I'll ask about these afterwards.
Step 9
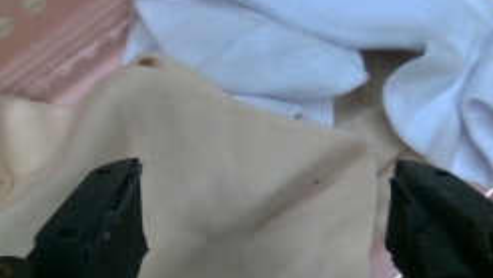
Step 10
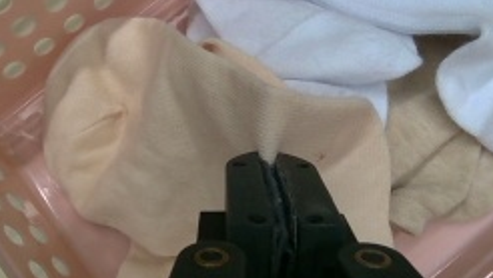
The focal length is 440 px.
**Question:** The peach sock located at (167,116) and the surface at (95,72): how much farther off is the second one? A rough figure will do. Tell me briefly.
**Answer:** 1 in behind.

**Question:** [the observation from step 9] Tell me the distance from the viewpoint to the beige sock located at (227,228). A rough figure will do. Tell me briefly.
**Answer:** 5 in, roughly.

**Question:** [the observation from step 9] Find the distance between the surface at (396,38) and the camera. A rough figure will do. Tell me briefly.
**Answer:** Roughly 6 in.

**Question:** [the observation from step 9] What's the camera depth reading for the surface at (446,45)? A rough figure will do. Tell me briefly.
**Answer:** It's 6 in away.

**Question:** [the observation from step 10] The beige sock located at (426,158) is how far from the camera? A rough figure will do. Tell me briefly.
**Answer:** 6 in, roughly.

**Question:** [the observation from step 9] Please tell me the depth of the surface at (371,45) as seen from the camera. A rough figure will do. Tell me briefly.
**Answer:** About 6 in from the camera.

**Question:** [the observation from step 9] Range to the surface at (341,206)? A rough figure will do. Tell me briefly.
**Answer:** It's about 6 in away.

